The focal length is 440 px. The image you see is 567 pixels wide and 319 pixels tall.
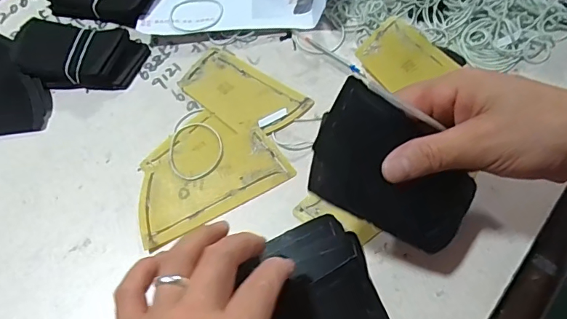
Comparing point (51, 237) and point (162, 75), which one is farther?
point (162, 75)

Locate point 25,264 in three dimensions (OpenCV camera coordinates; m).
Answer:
(-0.194, 0.079, 0.335)

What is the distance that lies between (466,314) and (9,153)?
1.272 feet

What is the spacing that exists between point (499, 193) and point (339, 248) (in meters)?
0.123

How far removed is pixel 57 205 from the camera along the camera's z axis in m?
0.358

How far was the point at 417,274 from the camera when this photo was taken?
305mm

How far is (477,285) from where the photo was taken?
0.974 feet

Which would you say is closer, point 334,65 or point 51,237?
point 51,237

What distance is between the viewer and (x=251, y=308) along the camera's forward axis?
22.5 cm

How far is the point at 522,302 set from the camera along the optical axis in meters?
0.296

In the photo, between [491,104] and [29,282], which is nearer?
[491,104]

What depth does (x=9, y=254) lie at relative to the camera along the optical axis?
340 millimetres

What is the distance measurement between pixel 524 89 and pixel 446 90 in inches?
1.57

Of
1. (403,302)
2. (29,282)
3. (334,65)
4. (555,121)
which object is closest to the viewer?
(555,121)

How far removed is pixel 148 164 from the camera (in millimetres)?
369

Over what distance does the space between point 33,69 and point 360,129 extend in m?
0.320

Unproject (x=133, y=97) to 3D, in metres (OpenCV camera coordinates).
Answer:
(-0.139, -0.057, 0.411)

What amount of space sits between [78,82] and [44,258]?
0.534 ft

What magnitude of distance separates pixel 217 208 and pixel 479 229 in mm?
191

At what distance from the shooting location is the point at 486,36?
39.2 centimetres

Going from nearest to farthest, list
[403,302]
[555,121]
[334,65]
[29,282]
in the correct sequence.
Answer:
[555,121] → [403,302] → [29,282] → [334,65]

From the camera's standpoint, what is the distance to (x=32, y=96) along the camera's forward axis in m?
0.406

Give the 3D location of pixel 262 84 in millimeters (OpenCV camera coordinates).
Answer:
(-19, -67, 398)
